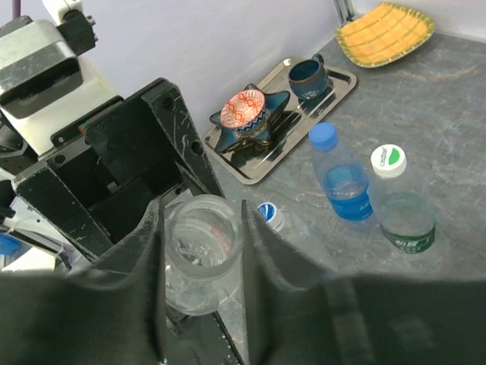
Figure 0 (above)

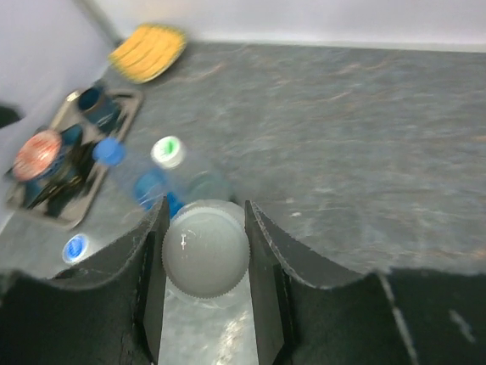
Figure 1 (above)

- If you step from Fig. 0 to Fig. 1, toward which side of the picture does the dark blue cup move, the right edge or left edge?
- Left edge
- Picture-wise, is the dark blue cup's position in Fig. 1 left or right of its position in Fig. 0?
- Left
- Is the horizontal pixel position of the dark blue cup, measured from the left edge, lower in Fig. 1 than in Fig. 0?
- Yes
